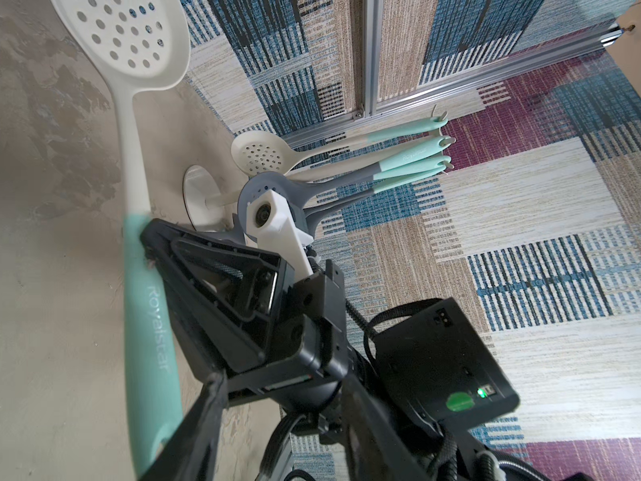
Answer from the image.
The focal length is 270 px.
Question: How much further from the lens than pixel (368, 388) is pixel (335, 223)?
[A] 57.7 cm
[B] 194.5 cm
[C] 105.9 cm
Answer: A

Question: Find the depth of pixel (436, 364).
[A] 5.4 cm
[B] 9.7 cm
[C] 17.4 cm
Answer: C

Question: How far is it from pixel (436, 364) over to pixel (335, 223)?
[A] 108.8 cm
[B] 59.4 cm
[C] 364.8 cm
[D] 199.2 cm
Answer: B

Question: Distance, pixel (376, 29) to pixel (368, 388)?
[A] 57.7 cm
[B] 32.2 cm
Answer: A

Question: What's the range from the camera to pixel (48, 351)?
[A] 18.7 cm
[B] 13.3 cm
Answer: A

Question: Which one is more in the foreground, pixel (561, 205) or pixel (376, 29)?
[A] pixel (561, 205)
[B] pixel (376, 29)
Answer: B

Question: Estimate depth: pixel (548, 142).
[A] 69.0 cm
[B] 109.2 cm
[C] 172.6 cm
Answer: A

